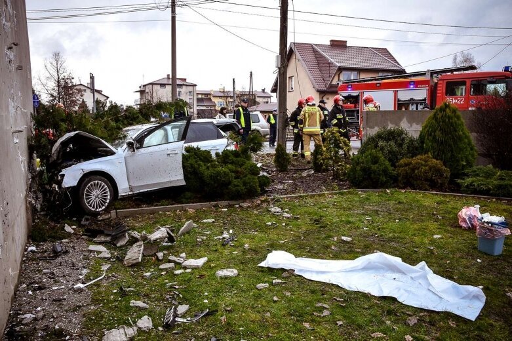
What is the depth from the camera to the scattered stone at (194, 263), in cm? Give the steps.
Edge pixels: (181, 264), (207, 261)
True span across the line of sight ≈ 32.9 cm
Span in the image = √((207 − 181)² + (264 − 261)²) = 26 px
Focal length ≈ 430 px
Distance from the camera = focal length × true span / span in the image = 430 × 32.9 / 26 = 544.1 cm
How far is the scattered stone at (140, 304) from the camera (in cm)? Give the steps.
Edge pixels: (129, 302), (148, 306)
True span across the line of sight ≈ 19.3 cm
Span in the image = √((148 − 129)² + (306 − 302)²) = 19 px
Distance from the camera = focal length × true span / span in the image = 430 × 19.3 / 19 = 436.8 cm
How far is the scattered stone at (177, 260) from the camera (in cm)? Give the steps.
Edge pixels: (168, 257), (184, 261)
True span across the line of sight ≈ 21.4 cm
Span in the image = √((184 − 168)² + (261 − 257)²) = 16 px
Distance from the camera = focal length × true span / span in the image = 430 × 21.4 / 16 = 575.1 cm
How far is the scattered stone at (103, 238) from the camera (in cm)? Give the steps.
Edge pixels: (93, 238), (111, 238)
True span across the line of sight ≈ 27.2 cm
Span in the image = 111 − 93 = 18 px
Distance from the camera = focal length × true span / span in the image = 430 × 27.2 / 18 = 649.8 cm
